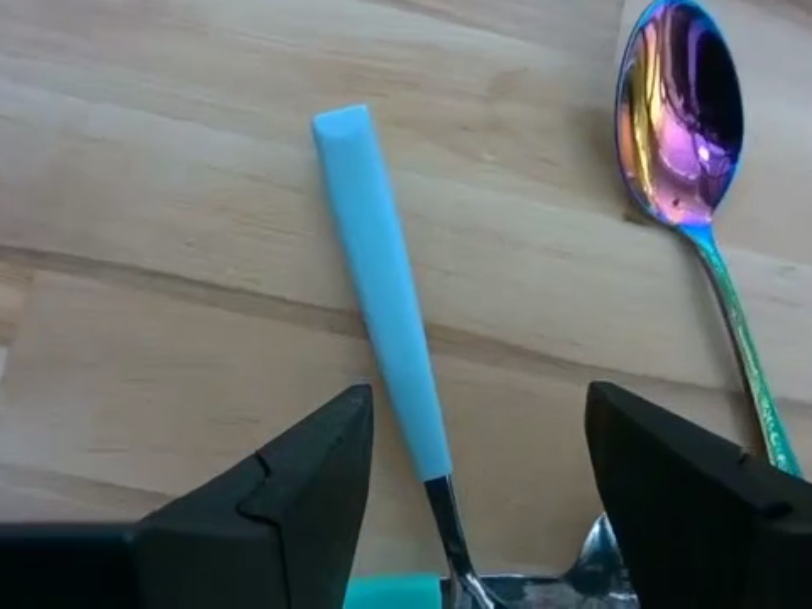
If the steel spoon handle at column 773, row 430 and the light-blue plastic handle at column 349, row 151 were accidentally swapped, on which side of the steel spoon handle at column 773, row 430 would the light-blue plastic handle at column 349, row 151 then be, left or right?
right
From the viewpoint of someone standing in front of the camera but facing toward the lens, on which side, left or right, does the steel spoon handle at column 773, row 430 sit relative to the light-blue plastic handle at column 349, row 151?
left
